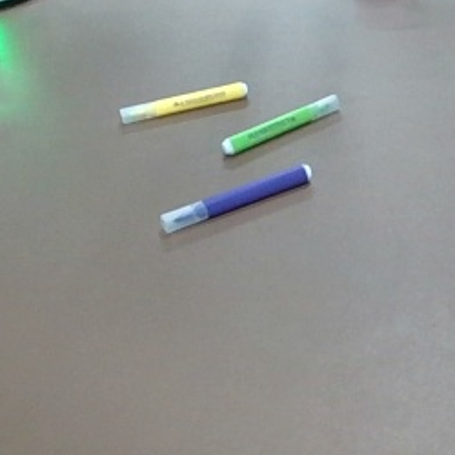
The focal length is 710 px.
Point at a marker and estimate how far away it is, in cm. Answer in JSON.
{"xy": [299, 175], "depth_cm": 58.5}
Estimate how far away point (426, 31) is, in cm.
83.9
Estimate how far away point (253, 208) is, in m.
0.569
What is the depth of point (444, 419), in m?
0.390
